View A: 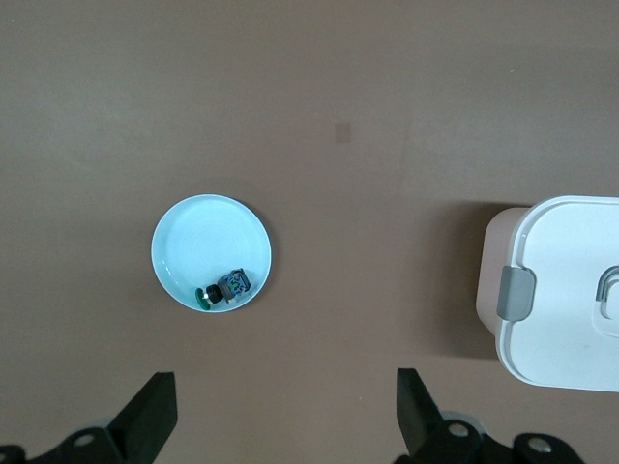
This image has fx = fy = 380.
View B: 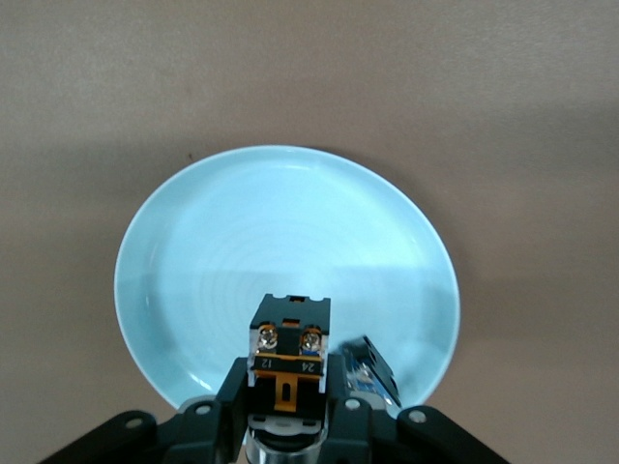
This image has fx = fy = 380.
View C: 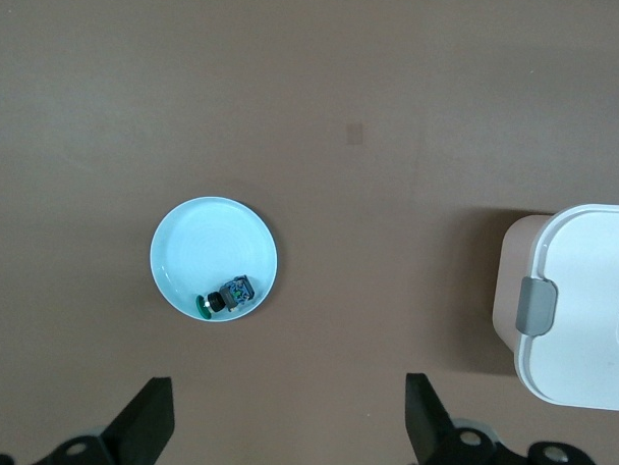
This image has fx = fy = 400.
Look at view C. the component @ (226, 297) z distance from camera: 57cm
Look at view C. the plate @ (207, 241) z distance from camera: 59cm
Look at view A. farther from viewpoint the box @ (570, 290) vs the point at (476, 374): the point at (476, 374)
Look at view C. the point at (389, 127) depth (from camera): 56cm
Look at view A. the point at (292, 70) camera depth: 55cm
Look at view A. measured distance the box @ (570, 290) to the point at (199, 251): 51cm
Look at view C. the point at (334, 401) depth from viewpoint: 61cm
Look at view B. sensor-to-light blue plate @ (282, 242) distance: 20cm
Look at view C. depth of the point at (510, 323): 49cm
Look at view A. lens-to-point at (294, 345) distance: 61cm
